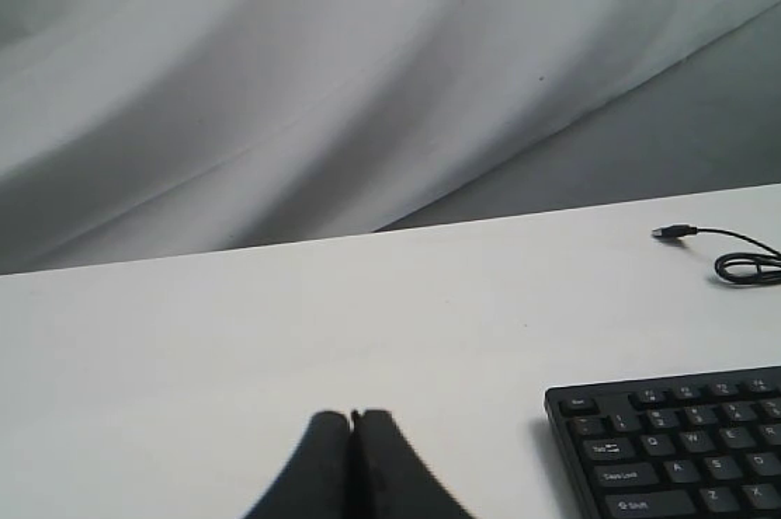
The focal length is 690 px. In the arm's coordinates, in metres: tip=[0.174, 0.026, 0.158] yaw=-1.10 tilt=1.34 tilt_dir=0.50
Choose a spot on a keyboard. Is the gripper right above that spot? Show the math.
Keyboard: pixel (697, 477)
Going straight down, the gripper lands: below the picture
Error right in the picture ~ 0.138 m
Error up in the picture ~ 0.139 m
Picture right, in the arm's axes = (cos(yaw), sin(yaw)) = (cos(-1.10), sin(-1.10)) = (0.454, -0.891)
Picture up, in the arm's axes = (-sin(yaw), cos(yaw)) = (0.891, 0.454)
Move = error right * picture right + error up * picture up = 0.138 * (0.454, -0.891) + 0.139 * (0.891, 0.454) = (0.187, -0.060) m
Target = tip + move = (0.174, 0.026) + (0.187, -0.060) = (0.361, -0.034) m
Distance to move = sqrt(0.187**2 + (-0.060)**2) = 0.196 m
Lined up (within 0.02 m)? 0.196 >= 0.02, so no
